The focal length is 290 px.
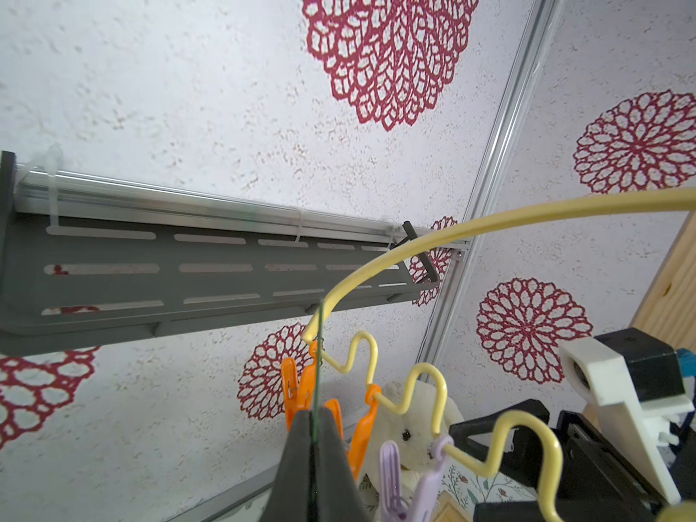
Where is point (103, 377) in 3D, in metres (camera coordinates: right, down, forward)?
(-0.254, 0.114, 0.279)

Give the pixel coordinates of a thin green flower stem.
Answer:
(318,361)

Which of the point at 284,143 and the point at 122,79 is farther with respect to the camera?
the point at 284,143

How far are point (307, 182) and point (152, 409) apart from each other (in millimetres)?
324

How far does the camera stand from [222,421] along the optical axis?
1.325 ft

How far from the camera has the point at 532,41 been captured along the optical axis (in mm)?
648

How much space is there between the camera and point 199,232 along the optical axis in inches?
10.72

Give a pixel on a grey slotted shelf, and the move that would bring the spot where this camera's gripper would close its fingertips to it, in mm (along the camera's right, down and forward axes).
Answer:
(149,289), offset (-140, -29, 111)

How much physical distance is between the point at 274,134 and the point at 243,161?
0.163 feet

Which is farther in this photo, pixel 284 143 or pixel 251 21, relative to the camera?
pixel 284 143

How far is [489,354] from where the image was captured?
28.96 inches

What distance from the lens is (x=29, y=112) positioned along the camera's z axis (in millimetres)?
185

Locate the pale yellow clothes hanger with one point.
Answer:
(465, 225)

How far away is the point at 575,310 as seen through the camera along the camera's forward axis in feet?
2.061

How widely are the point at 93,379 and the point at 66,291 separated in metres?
0.159

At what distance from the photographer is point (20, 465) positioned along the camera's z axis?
0.827 feet

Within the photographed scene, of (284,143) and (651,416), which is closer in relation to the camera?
(651,416)

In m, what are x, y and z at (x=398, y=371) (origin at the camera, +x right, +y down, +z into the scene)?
(0.120, 0.260, 0.752)

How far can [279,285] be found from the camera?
0.963 ft

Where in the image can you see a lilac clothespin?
(389,473)

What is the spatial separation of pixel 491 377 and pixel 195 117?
775 mm
